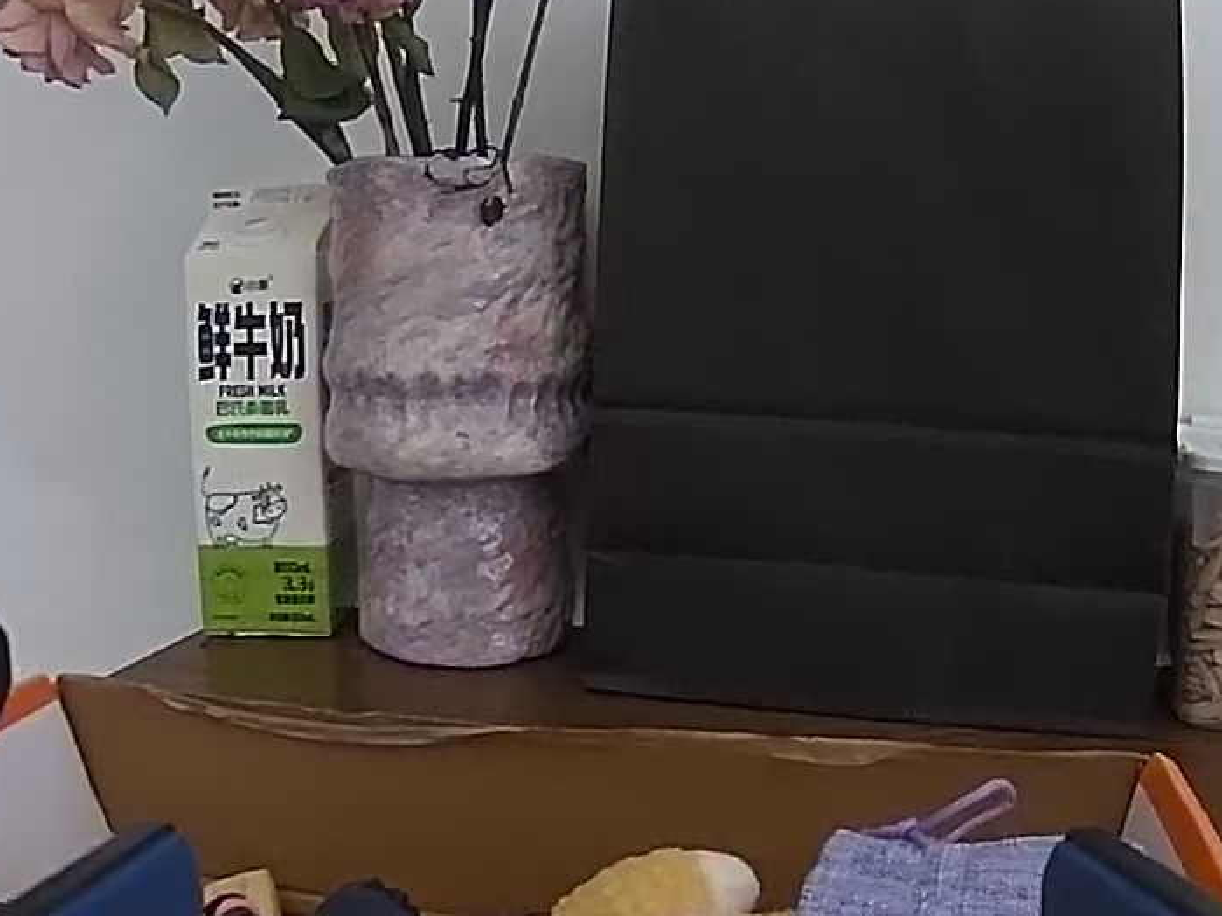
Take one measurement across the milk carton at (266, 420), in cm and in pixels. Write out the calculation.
Real size ~ 23.3 cm
Edges: (256, 189), (277, 634)
Size in the image = sqrt((277 - 256)**2 + (634 - 189)**2) = 445 px
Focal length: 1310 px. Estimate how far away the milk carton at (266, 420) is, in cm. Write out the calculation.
Distance = focal length * real size / size in the image = 1310 * 23.3 / 445 = 68.6 cm
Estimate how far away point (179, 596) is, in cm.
79.2
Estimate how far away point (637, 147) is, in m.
0.550
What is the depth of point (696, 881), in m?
0.293
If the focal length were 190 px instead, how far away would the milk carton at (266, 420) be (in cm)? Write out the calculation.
Distance = focal length * real size / size in the image = 190 * 23.3 / 445 = 9.9 cm
